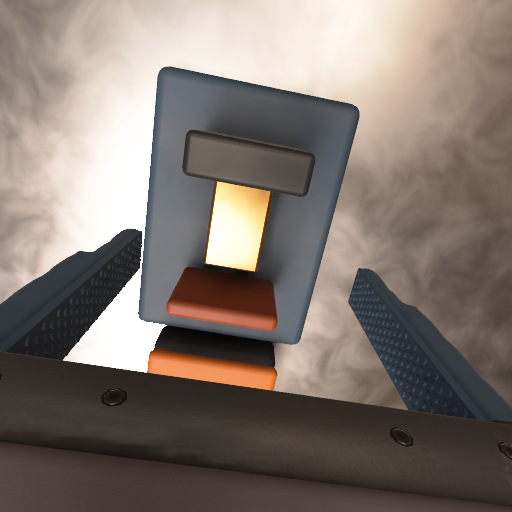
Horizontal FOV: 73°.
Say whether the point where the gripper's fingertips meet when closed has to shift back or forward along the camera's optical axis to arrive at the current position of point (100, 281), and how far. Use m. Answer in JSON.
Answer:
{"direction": "back", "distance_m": 0.062}

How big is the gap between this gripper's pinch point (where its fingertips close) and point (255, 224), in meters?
0.095

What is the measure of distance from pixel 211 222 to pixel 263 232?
0.150ft

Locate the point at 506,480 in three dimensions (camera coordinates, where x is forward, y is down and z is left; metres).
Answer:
(0.066, 0.043, -0.048)

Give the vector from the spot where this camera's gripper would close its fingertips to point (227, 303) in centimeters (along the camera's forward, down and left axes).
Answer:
(7.4, 3.2, 1.9)

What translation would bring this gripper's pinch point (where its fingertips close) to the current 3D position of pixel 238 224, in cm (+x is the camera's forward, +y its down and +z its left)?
(8.9, -3.4, 1.1)

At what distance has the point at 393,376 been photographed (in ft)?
0.476

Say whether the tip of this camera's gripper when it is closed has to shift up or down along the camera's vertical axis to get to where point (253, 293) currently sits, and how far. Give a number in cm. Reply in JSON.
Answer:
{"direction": "down", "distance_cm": 2.7}

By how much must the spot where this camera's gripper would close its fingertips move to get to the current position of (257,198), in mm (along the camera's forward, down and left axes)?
(81, -55, -5)

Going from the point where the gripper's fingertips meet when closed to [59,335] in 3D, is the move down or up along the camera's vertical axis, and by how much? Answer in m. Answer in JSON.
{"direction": "down", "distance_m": 0.020}

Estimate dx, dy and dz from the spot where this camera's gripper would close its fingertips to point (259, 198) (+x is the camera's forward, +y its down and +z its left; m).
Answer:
(0.081, -0.055, -0.007)

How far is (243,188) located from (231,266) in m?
0.070

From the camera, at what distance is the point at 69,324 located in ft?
0.406

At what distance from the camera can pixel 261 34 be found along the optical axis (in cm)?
30.3

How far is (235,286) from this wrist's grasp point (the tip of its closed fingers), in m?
0.111

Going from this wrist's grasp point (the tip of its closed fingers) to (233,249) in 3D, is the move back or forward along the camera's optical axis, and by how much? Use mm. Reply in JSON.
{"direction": "forward", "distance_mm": 96}

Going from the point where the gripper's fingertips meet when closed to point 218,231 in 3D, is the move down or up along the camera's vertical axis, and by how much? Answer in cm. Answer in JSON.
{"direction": "up", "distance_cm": 2.8}

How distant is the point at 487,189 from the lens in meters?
0.350

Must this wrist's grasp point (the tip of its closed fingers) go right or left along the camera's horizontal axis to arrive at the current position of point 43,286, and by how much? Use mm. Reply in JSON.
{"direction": "left", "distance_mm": 70}
